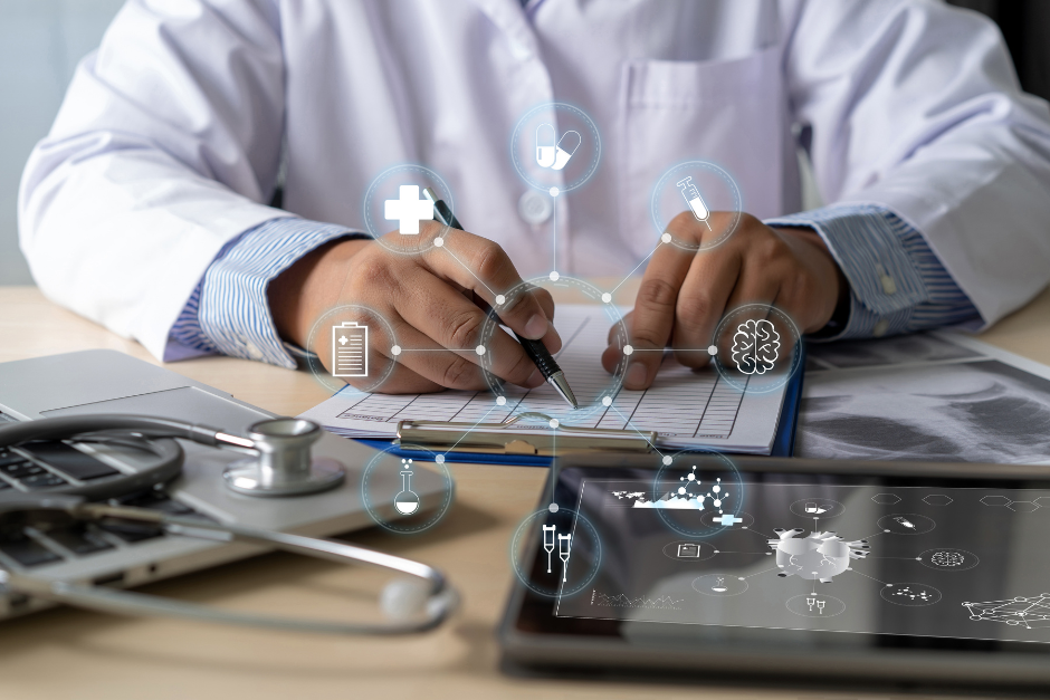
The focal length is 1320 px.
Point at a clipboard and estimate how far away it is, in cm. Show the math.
Pixel: (556, 441)
Edge pixels: (362, 441), (798, 418)
Size in pixels = sqrt((798 - 362)^2 + (441 - 418)^2) = 437 px
Physical size: about 19.1 cm
Distance from the camera = focal length * physical size / size in pixels = 1320 * 19.1 / 437 = 57.7 cm
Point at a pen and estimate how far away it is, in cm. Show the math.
Pixel: (526, 344)
Edge pixels: (426, 188), (573, 406)
Size in pixels = sqrt((573 - 426)^2 + (406 - 188)^2) = 263 px
Physical size: about 13.0 cm
Distance from the camera = focal length * physical size / size in pixels = 1320 * 13.0 / 263 = 65.2 cm
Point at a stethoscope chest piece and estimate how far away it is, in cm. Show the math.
Pixel: (284, 461)
Edge pixels: (226, 468), (341, 464)
Size in pixels = sqrt((341 - 226)^2 + (468 - 464)^2) = 115 px
Physical size: about 4.3 cm
Distance from the camera = focal length * physical size / size in pixels = 1320 * 4.3 / 115 = 49.4 cm
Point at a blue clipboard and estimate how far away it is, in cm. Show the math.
Pixel: (544, 460)
Edge pixels: (360, 440), (795, 413)
Size in pixels = sqrt((795 - 360)^2 + (440 - 413)^2) = 436 px
Physical size: about 19.9 cm
Distance from the camera = focal length * physical size / size in pixels = 1320 * 19.9 / 436 = 60.2 cm
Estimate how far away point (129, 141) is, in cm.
93.3
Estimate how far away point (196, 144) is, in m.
0.970
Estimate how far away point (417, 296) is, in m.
0.660
